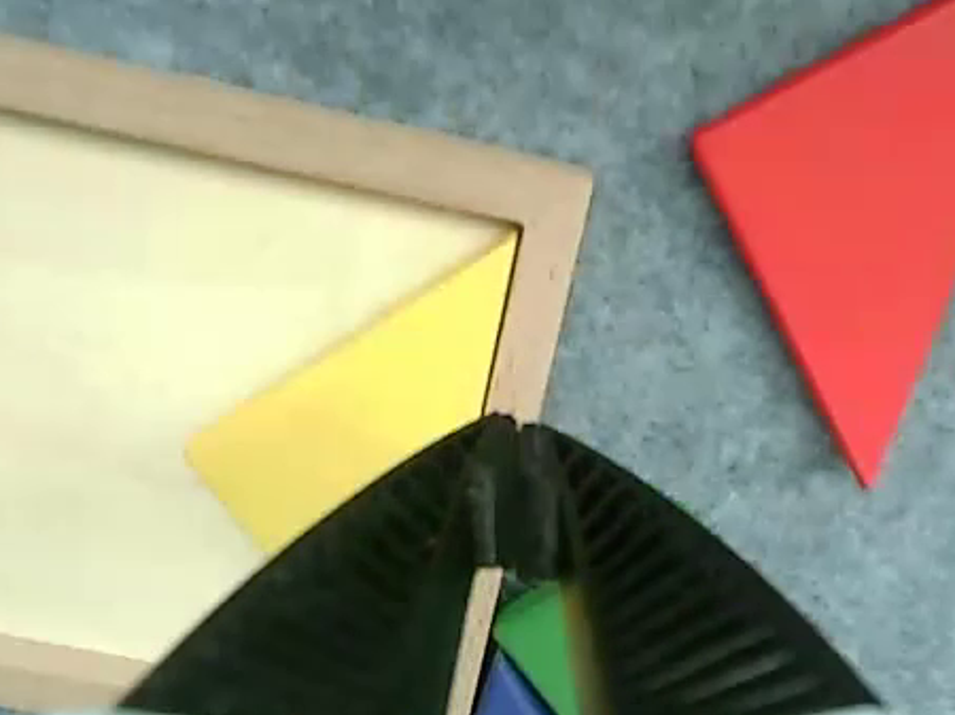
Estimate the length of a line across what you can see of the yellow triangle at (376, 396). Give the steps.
Physical span ≈ 5.9 cm
Endpoints: (221, 500), (499, 316)
Apparent span = √((499 − 221)² + (500 − 316)²) = 333 px
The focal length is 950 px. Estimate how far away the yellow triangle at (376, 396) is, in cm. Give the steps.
Depth = focal length × physical span ÷ apparent span = 950 × 5.9 ÷ 333 = 16.8 cm
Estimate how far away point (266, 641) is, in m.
0.084
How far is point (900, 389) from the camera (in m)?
0.159
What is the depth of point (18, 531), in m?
0.177
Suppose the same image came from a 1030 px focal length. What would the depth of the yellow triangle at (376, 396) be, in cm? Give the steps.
Depth = focal length × physical span ÷ apparent span = 1030 × 5.9 ÷ 333 = 18.2 cm
